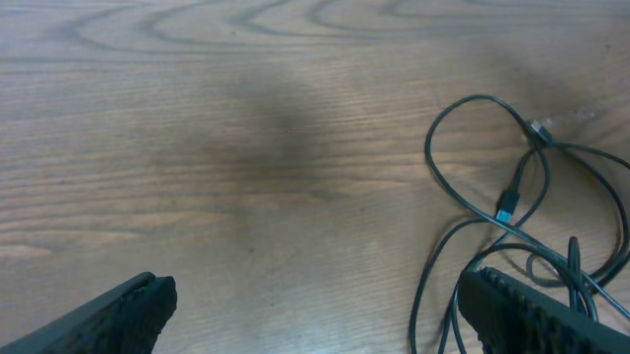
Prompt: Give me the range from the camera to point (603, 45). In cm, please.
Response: About 46 cm

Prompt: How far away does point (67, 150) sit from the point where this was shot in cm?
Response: About 32 cm

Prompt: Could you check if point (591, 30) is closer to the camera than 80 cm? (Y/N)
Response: Y

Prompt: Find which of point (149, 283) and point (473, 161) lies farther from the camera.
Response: Point (473, 161)

